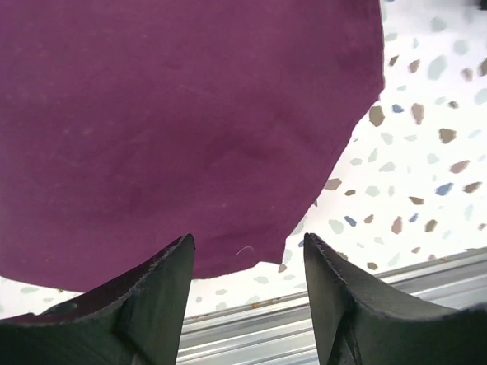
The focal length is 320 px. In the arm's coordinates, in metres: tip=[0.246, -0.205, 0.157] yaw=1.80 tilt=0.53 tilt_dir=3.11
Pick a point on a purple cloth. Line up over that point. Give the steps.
Purple cloth: pixel (167, 112)
Going straight down, the gripper lands at: (237, 185)
Gap right in the image ≈ -0.042 m
Gap up in the image ≈ 0.050 m
Image right, in the arm's axes = (cos(yaw), sin(yaw)) = (cos(1.80), sin(1.80)) = (-0.227, 0.974)
Image up, in the arm's axes = (-sin(yaw), cos(yaw)) = (-0.974, -0.227)
Move = gap right × image right + gap up × image up = -0.042 × (-0.227, 0.974) + 0.050 × (-0.974, -0.227) = (-0.039, -0.052) m
Target = tip + move = (0.246, -0.205) + (-0.039, -0.052) = (0.207, -0.257) m
Distance to move = √((-0.039)² + (-0.052)²) = 0.065 m
Lined up before moving (within 0.02 m)? 0.065 ≥ 0.02, so no
